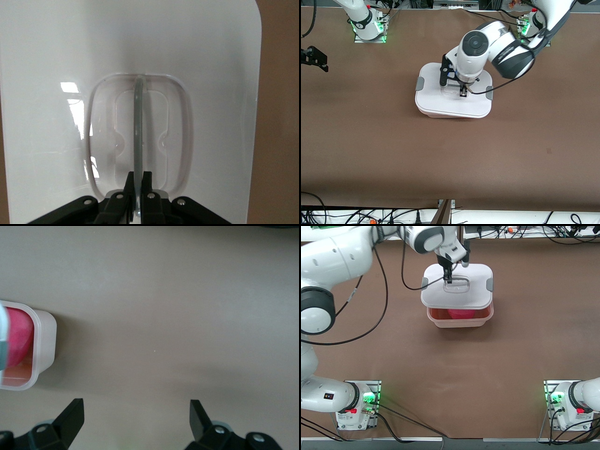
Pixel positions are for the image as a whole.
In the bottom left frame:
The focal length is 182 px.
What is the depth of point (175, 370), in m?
0.619
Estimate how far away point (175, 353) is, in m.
0.611
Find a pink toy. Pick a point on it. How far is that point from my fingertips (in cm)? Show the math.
Where the fingertips would meet: at (138, 404), depth ~ 16.4 cm
Pink toy: at (18, 340), depth ~ 47.0 cm
Forward = object depth - fingertip depth = 47.0 - 16.4 = 30.6 cm
Right of the fingertips ~ -33.5 cm
Down from the fingertips ~ -5.5 cm
Total distance = sqrt(forward**2 + right**2 + down**2) = sqrt(30.6**2 + (-33.5)**2 + (-5.5)**2) = 45.7 cm
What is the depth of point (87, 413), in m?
0.651
